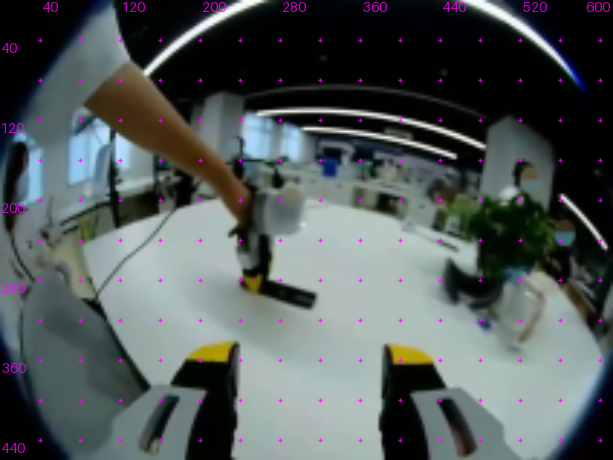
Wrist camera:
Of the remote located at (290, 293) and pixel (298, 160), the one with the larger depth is pixel (298, 160).
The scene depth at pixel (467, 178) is 3.88 metres.
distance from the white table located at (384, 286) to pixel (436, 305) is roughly 0.13 metres
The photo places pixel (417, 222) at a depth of 2.41 metres.
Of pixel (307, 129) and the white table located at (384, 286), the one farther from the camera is pixel (307, 129).
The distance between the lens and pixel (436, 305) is 0.37 metres.
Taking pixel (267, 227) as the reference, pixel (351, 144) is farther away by 4.64 metres.
